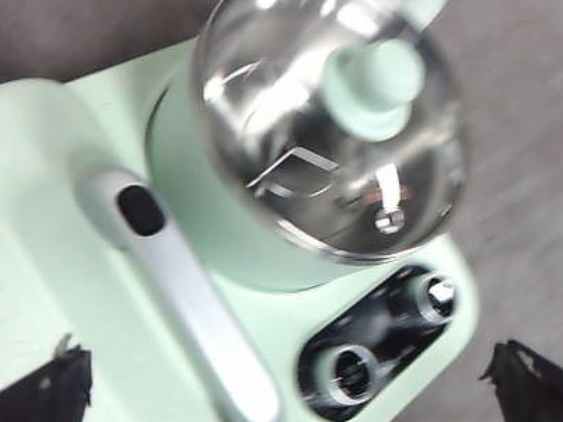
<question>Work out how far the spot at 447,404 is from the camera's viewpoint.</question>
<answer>Looks like 46.8 centimetres.</answer>
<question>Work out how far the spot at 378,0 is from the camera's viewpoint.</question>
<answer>Looks like 34.4 centimetres.</answer>
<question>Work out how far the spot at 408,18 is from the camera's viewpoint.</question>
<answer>Looks like 35.2 centimetres.</answer>
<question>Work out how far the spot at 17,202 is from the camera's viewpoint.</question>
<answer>Looks like 28.7 centimetres.</answer>
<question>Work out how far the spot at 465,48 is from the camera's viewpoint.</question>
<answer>Looks like 59.5 centimetres.</answer>
